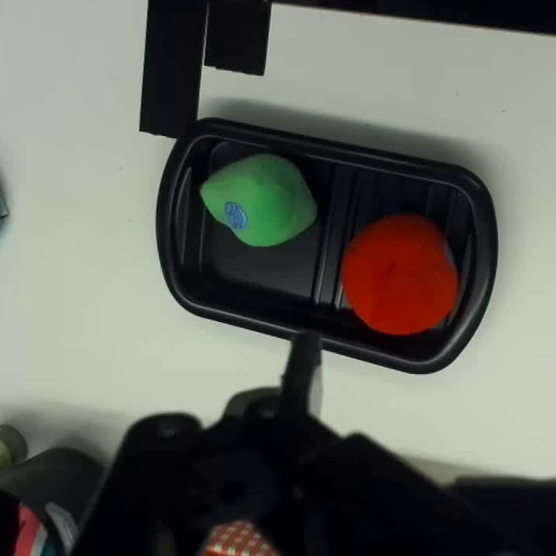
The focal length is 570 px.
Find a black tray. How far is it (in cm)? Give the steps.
Position in the image: (407, 362)
Endpoints: (156, 211), (494, 282)
Apparent size = √((494 − 156)² + (282 − 211)²) = 345 px
True size ≈ 25.6 cm
Distance from the camera = focal length × true size ÷ apparent size = 570 × 25.6 ÷ 345 = 42.3 cm
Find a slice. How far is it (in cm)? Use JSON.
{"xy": [25, 531], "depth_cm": 47.5}
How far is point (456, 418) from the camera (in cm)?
44.4
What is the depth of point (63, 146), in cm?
47.0
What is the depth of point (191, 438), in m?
0.11
